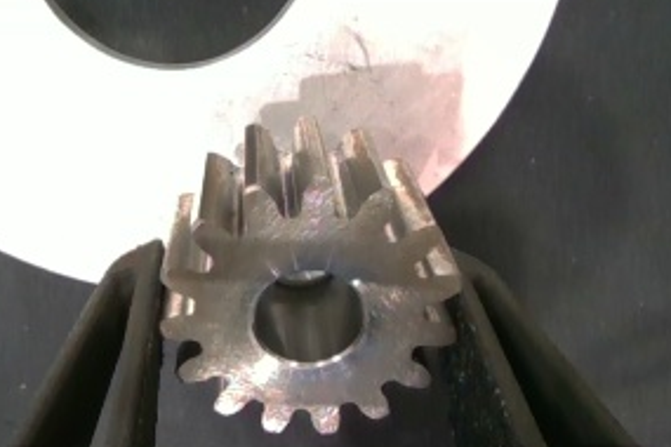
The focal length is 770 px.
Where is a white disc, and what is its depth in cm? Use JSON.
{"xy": [422, 12], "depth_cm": 13.7}
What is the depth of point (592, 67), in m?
0.146
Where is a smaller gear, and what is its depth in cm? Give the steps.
Position in the image: (304, 318)
Opposite edges: (163, 271), (459, 282)
Apparent size = √((459 − 163)² + (282 − 271)²) = 296 px
Real size ≈ 4.0 cm
Depth = focal length × real size ÷ apparent size = 770 × 4.0 ÷ 296 = 10.4 cm
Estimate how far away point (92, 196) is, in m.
0.147
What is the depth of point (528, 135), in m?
0.151
